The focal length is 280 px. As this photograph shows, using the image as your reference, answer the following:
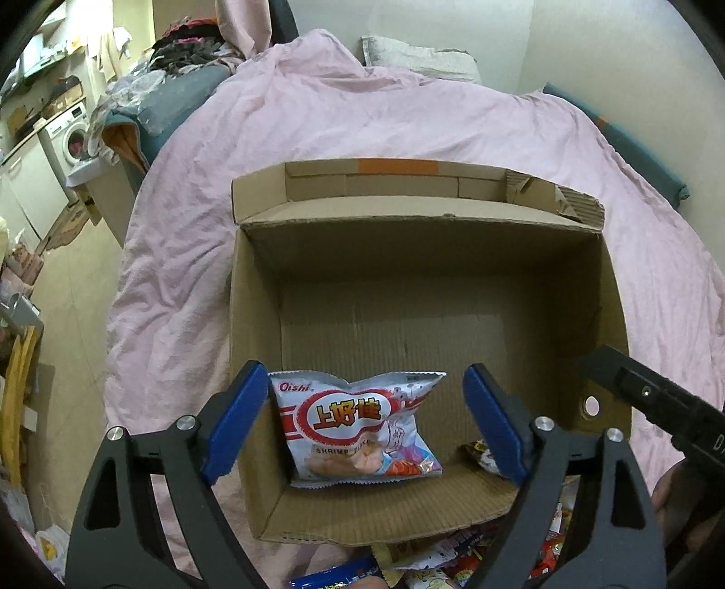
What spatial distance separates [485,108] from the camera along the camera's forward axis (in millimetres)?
689

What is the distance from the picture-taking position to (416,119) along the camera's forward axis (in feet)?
2.003

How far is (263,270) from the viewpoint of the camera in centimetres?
18.6

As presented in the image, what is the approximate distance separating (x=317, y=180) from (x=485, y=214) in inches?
8.09

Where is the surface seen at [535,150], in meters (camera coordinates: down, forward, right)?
(-0.363, 0.555, 0.442)

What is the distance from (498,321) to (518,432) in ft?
0.644

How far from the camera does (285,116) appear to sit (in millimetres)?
480

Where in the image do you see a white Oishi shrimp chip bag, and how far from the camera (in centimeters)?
[358,431], 15.6 centimeters

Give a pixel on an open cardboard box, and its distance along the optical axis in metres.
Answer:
[254, 290], 0.164 metres

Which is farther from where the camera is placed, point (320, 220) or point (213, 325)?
point (213, 325)

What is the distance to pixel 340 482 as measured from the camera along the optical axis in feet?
0.557

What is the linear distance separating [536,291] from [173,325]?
0.389 m

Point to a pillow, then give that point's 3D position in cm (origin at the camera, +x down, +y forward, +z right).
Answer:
(422, 59), at (-114.3, 100.8, 28.6)

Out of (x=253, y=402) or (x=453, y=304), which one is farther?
(x=453, y=304)

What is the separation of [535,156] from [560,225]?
1.748ft

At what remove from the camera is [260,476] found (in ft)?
0.420

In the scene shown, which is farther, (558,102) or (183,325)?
(558,102)

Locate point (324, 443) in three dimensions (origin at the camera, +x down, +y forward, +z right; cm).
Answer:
(9.3, 15.3, -2.4)

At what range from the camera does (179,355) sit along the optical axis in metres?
0.230

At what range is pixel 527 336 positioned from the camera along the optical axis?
24.1 cm
